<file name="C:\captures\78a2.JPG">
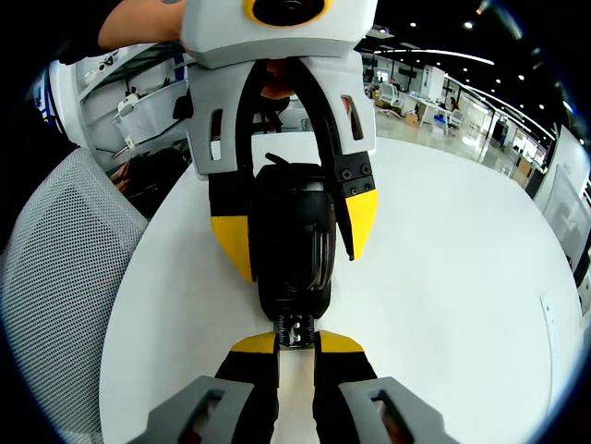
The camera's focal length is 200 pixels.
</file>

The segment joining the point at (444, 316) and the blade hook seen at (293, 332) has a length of thirteen centimetres.
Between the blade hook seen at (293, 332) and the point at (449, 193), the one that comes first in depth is the blade hook seen at (293, 332).
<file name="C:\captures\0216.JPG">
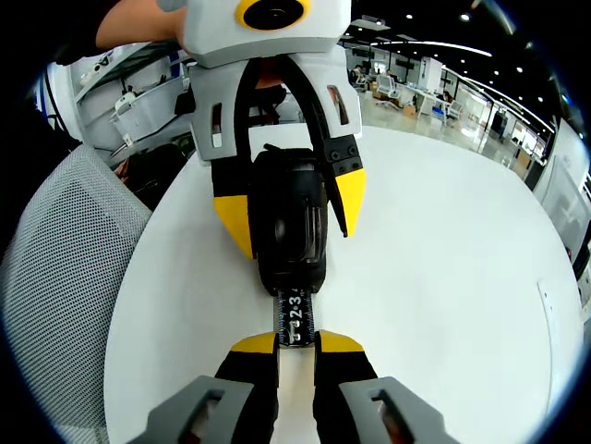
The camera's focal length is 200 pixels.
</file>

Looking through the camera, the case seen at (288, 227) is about ten centimetres away.
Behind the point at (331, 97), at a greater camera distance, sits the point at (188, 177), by seventeen centimetres.
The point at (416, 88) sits two hundred twenty-six centimetres from the camera.
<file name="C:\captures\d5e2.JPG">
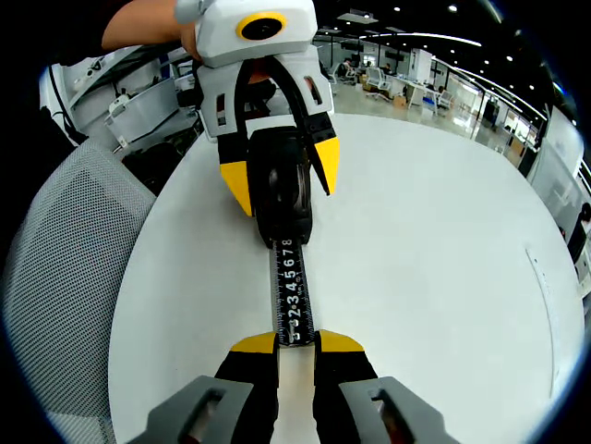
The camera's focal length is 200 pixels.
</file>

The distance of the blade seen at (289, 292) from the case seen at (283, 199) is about seven centimetres.
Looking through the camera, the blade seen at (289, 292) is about thirteen centimetres away.
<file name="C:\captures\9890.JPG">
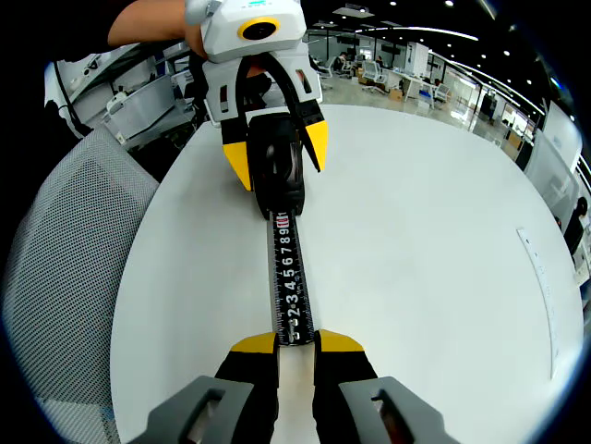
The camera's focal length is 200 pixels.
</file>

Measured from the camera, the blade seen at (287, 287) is thirteen centimetres away.
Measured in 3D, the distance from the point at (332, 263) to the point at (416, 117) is fifty-four centimetres.
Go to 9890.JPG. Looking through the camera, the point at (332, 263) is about fifteen centimetres away.
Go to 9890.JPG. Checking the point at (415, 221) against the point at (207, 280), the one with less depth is the point at (207, 280).
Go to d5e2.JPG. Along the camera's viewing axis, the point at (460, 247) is sixteen centimetres out.
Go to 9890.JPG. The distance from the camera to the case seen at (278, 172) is sixteen centimetres.
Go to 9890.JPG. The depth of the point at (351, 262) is fifteen centimetres.
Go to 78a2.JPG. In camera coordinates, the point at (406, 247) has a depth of seventeen centimetres.
